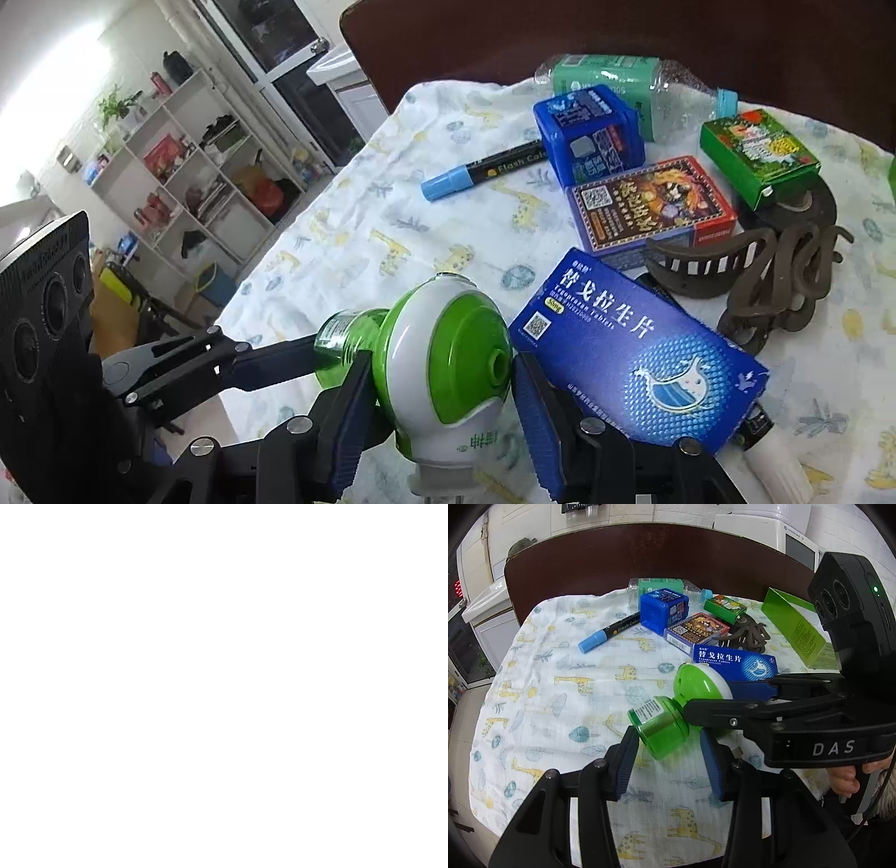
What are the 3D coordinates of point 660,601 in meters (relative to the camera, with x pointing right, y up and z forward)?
(-0.017, 0.110, 0.203)

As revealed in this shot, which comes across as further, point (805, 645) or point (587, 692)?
point (805, 645)

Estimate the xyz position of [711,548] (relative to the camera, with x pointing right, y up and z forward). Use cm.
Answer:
(7.2, 26.1, 23.8)

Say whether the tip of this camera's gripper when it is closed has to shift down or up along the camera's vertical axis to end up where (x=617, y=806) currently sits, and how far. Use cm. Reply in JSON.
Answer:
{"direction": "down", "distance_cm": 5.9}

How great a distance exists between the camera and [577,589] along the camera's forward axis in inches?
9.85

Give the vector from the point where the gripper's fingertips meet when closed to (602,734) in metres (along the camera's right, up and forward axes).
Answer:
(-0.064, -0.008, 0.012)

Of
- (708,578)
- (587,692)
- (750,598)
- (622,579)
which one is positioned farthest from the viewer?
(750,598)

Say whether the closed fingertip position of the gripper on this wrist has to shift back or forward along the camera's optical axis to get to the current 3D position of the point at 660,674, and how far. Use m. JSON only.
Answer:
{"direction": "forward", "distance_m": 0.062}

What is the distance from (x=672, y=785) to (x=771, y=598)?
40.5 cm

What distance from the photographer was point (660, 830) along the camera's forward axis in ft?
0.319

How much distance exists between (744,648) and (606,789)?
0.221m

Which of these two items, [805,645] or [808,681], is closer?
[808,681]

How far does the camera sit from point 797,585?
307 millimetres

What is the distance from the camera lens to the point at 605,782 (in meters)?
0.066

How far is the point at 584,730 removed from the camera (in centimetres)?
14.2

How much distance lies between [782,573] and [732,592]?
0.153m

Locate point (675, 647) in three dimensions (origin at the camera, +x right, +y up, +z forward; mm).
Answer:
(4, 54, 226)

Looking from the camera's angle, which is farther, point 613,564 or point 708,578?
point 708,578

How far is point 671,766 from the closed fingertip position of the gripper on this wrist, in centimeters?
3.1

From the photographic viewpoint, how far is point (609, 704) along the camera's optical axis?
163 mm

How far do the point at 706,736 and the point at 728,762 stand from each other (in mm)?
28

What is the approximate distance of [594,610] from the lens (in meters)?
0.272

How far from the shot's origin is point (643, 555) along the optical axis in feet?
0.764

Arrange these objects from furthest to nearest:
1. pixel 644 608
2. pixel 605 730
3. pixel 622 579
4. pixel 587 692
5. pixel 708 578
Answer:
1. pixel 708 578
2. pixel 622 579
3. pixel 644 608
4. pixel 587 692
5. pixel 605 730

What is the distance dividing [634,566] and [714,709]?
290mm

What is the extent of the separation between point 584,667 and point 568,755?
10.8cm

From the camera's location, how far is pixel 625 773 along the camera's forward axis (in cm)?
8.1
